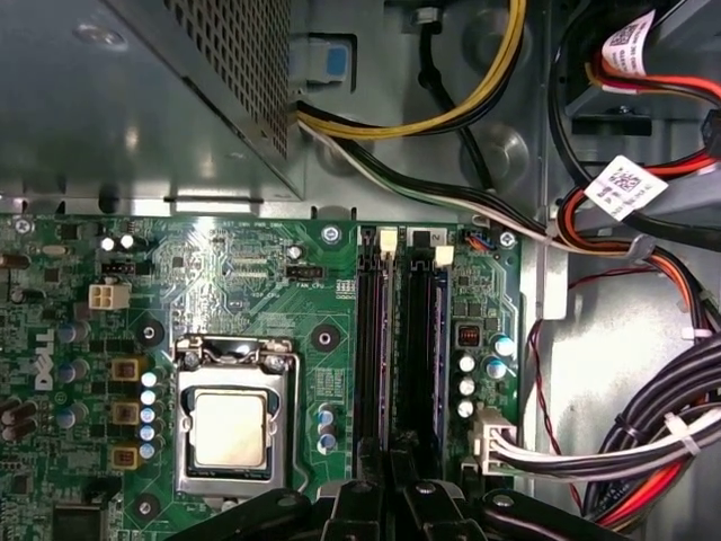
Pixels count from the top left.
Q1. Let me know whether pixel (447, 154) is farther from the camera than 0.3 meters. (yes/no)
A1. no

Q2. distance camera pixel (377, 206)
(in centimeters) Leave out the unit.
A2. 20

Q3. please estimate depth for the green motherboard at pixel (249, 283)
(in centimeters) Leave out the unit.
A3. 19

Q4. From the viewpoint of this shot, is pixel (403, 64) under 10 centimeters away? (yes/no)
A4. no

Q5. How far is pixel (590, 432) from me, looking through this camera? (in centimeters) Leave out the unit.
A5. 20

